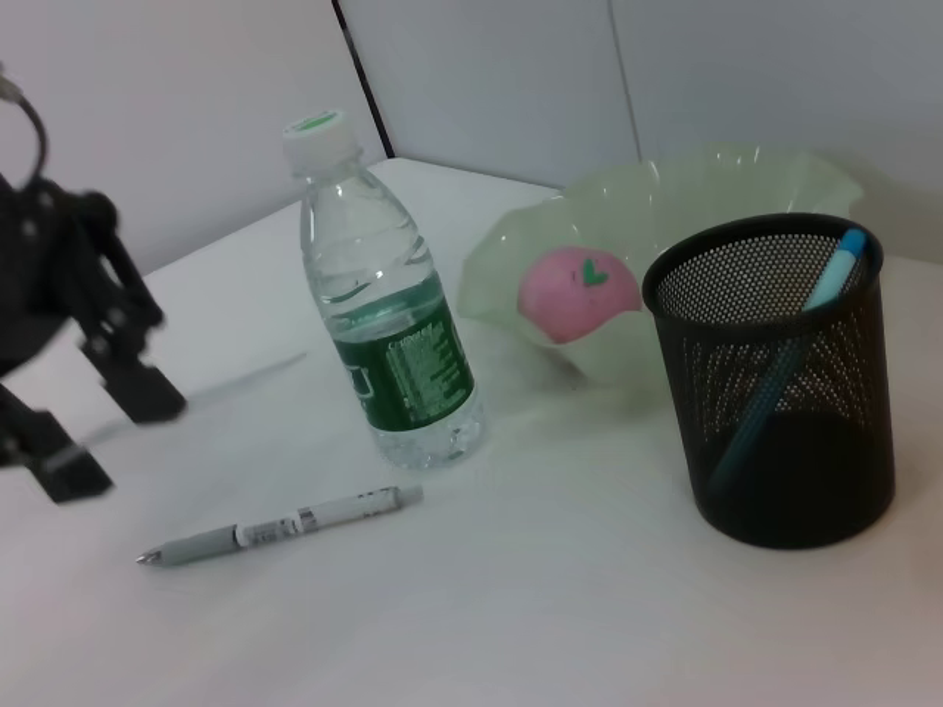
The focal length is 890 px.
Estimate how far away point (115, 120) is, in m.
0.830
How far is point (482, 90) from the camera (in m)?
0.769
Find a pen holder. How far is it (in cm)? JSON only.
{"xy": [811, 482], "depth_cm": 33.2}
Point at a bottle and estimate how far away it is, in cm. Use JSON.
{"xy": [374, 286], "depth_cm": 40.4}
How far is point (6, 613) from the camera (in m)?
0.458
